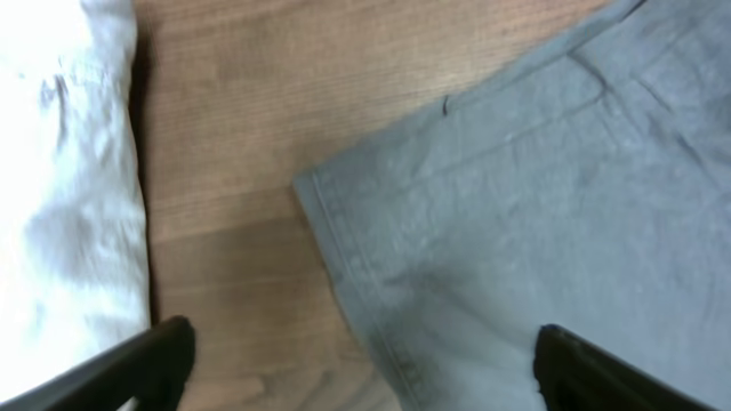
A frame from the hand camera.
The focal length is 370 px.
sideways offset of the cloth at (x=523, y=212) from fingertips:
Right by 87 millimeters.
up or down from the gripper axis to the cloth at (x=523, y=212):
Down.
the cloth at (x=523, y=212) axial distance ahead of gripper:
112 millimeters.
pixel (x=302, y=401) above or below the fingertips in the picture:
Below.
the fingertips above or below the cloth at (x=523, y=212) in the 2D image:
Below.
